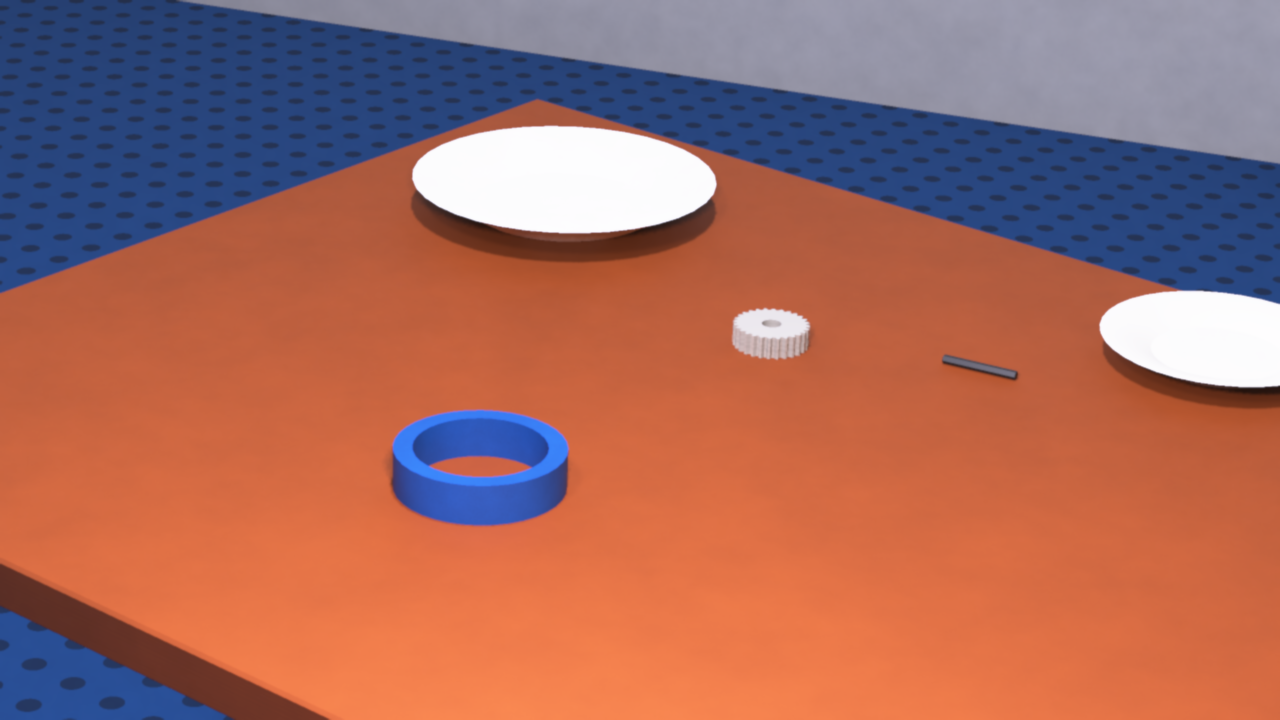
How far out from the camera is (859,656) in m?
1.495

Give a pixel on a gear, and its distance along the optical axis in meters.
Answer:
(771, 333), 1.834 meters

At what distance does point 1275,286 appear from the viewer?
147.65 inches

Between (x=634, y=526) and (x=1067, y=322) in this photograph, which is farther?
(x=1067, y=322)

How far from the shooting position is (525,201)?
2056mm

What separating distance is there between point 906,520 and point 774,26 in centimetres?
278.4

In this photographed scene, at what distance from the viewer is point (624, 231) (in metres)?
1.995

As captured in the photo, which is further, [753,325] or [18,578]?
[753,325]

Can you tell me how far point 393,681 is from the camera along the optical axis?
4.776 ft

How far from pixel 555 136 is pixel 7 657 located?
0.946m

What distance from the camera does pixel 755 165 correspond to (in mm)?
2152

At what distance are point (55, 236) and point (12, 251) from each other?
70 millimetres

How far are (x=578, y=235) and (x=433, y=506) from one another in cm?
40.4

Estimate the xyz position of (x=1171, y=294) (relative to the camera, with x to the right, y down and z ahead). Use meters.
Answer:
(0.344, -0.042, 1.914)

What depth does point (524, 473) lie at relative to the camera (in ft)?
5.311

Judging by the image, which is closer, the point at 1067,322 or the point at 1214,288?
the point at 1067,322

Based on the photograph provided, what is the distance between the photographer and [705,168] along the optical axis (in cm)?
207.5

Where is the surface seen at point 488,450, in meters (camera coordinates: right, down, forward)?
(-0.086, 0.052, 1.690)
